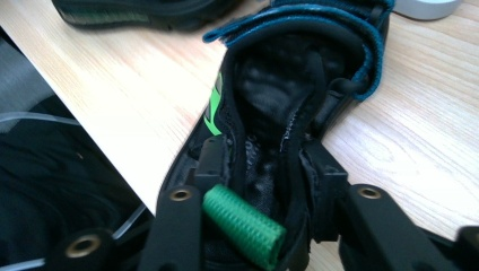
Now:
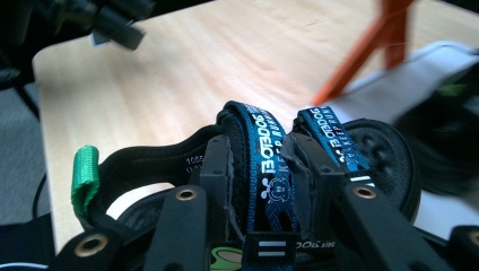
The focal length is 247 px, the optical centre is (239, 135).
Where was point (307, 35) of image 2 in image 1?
out of view
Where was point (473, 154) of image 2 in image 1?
out of view
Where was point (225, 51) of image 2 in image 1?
out of view
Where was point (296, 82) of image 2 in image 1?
out of view
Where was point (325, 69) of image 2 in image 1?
out of view
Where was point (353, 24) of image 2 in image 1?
out of view
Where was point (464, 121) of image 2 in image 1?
out of view
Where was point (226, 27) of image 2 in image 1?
out of view
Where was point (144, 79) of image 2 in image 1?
out of view
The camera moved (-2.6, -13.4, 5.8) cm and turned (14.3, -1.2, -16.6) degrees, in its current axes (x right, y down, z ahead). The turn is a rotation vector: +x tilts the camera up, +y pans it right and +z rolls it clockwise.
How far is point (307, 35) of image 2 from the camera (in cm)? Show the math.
Match in image 1: out of view, so can't triangulate
Estimated depth ≈ 35.2 cm
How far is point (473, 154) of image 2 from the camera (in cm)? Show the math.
Match in image 1: out of view, so can't triangulate
Estimated depth ≈ 17.1 cm
